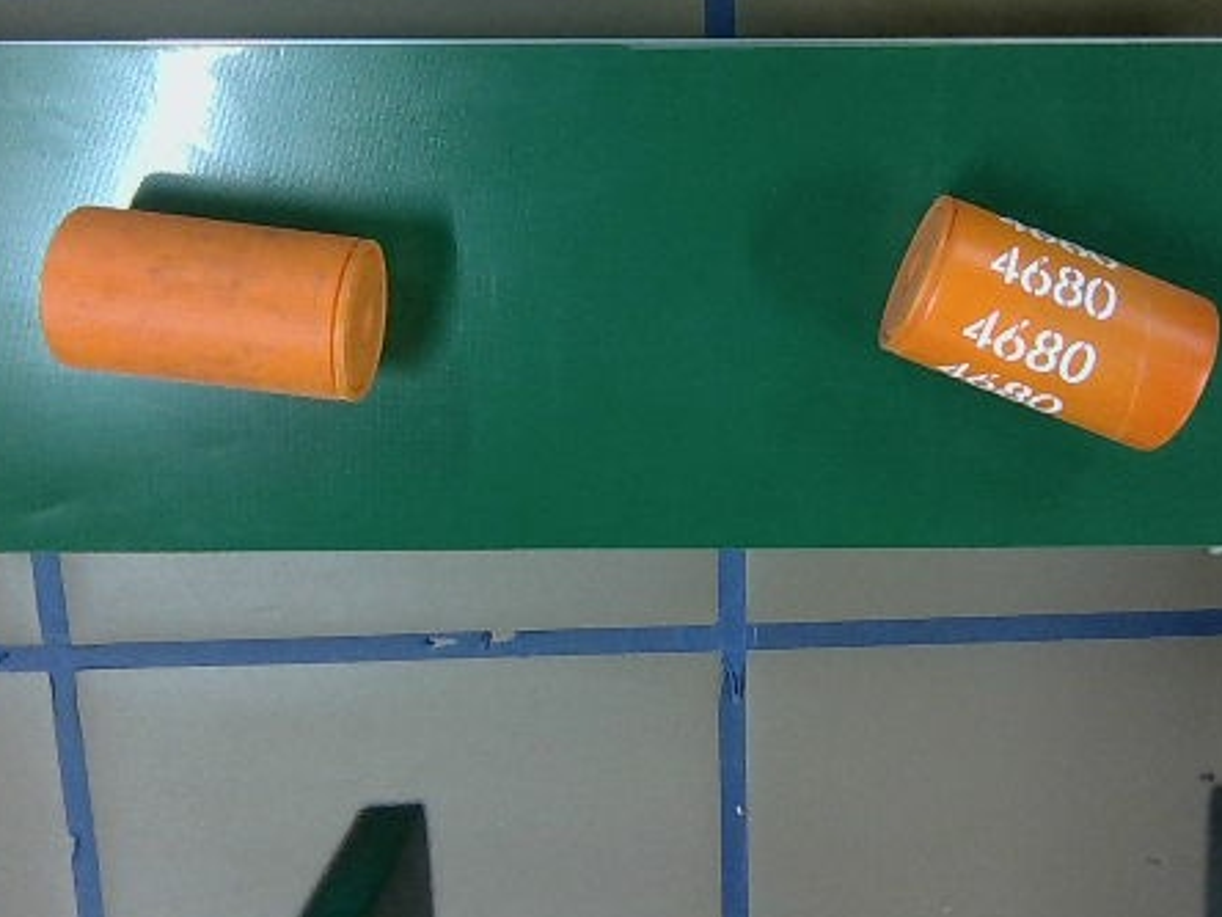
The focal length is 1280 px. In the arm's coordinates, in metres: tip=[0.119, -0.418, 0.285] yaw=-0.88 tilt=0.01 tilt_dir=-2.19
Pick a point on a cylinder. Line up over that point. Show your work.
Cylinder: at (1000, 307)
Where the gripper would land: (755, 468)
Gap right in the image ≈ 0.064 m
Gap up in the image ≈ 0.049 m
Image right, in the arm's axes = (cos(yaw), sin(yaw)) = (cos(-0.88), sin(-0.88)) = (0.637, -0.771)
Image up, in the arm's axes = (-sin(yaw), cos(yaw)) = (0.771, 0.637)
Move = gap right × image right + gap up × image up = 0.064 × (0.637, -0.771) + 0.049 × (0.771, 0.637) = (0.079, -0.018) m
Target = tip + move = (0.119, -0.418) + (0.079, -0.018) = (0.198, -0.436) m
Distance to move = √(0.079² + (-0.018)²) = 0.081 m
Lined up before the move (within 0.02 m)? 0.081 ≥ 0.02, so no
